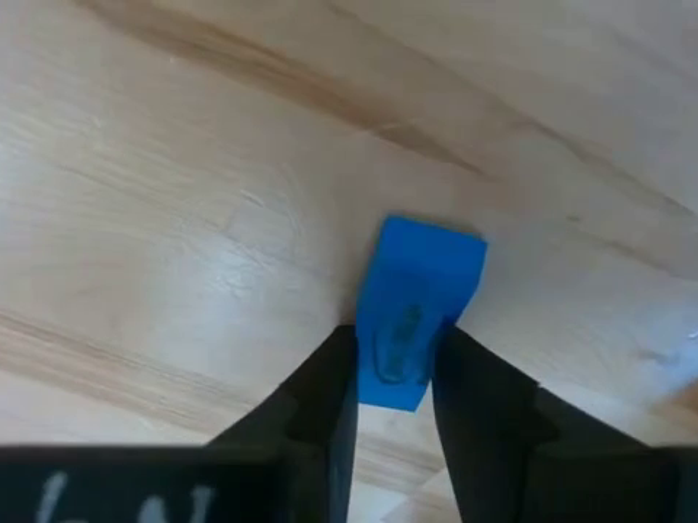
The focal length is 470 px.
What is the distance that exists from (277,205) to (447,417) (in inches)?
2.11

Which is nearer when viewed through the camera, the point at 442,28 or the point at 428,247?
the point at 442,28

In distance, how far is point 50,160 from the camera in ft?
0.26

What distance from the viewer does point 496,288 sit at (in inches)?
3.58

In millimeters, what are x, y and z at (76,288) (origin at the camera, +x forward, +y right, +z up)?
(97, -56, -5)

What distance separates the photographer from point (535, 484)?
2.39 inches

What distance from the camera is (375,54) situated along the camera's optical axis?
0.219ft

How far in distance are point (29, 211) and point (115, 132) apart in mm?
25

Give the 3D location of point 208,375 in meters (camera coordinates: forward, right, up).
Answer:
(0.111, -0.033, -0.027)

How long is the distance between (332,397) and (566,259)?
0.05 metres

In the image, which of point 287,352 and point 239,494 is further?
point 287,352

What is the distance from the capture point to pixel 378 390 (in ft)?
0.34

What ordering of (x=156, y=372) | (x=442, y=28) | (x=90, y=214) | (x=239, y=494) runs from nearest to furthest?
(x=239, y=494), (x=442, y=28), (x=90, y=214), (x=156, y=372)

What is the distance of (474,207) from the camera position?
0.08 meters

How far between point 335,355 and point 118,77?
56 mm

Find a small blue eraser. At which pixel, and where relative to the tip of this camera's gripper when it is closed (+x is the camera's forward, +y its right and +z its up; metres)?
[422, 284], offset (-0.018, 0.003, 0.015)

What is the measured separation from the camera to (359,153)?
0.08m

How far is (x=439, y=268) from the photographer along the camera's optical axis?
3.50 inches
